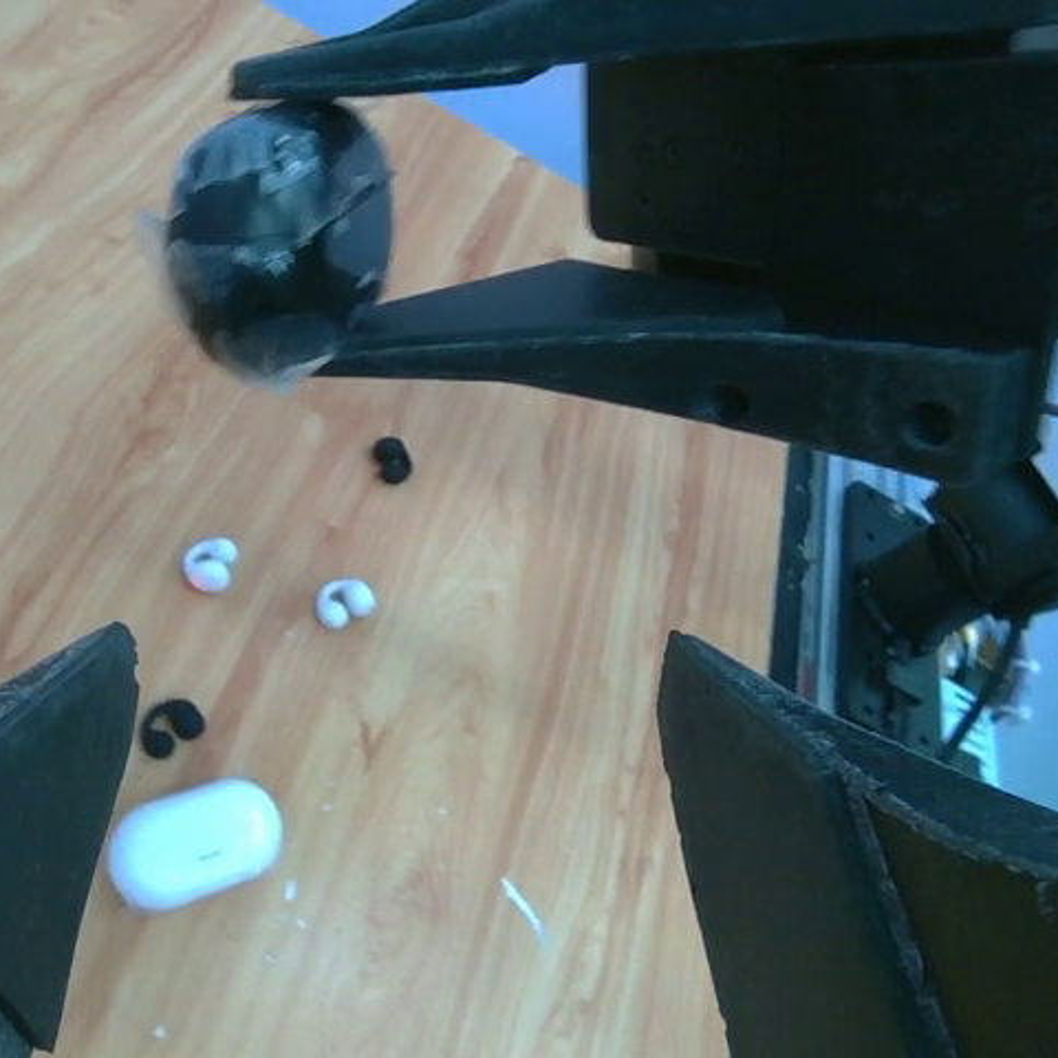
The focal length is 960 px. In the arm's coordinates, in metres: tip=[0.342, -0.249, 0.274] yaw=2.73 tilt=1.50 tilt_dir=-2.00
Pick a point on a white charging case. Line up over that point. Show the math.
White charging case: at (201, 838)
Spot straight below the gripper: (168, 963)
Offset right in the image ≈ 0.003 m
Offset up in the image ≈ 0.040 m
Image right, in the arm's axes = (cos(yaw), sin(yaw)) = (cos(2.73), sin(2.73)) = (-0.916, 0.400)
Image up, in the arm's axes = (-sin(yaw), cos(yaw)) = (-0.400, -0.916)
Move = offset right × image right + offset up × image up = 0.003 × (-0.916, 0.400) + 0.040 × (-0.400, -0.916) = (-0.019, -0.035) m
Goal = tip + move = (0.342, -0.249) + (-0.019, -0.035) = (0.323, -0.284) m
Length of the move = √((-0.019)² + (-0.035)²) = 0.040 m
Lined up already (within 0.02 m)? 0.040 ≥ 0.02, so no
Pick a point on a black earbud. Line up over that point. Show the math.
Black earbud: at (181, 715)
Spot straight below the gripper: (168, 963)
Offset right in the image ≈ -0.009 m
Offset up in the image ≈ 0.093 m
Image right, in the arm's axes = (cos(yaw), sin(yaw)) = (cos(2.73), sin(2.73)) = (-0.916, 0.400)
Image up, in the arm's axes = (-sin(yaw), cos(yaw)) = (-0.400, -0.916)
Move = offset right × image right + offset up × image up = -0.009 × (-0.916, 0.400) + 0.093 × (-0.400, -0.916) = (-0.029, -0.089) m
Goal = tip + move = (0.342, -0.249) + (-0.029, -0.089) = (0.313, -0.338) m
Length of the move = √((-0.029)² + (-0.089)²) = 0.094 m
Lined up already (within 0.02 m)? 0.094 ≥ 0.02, so no
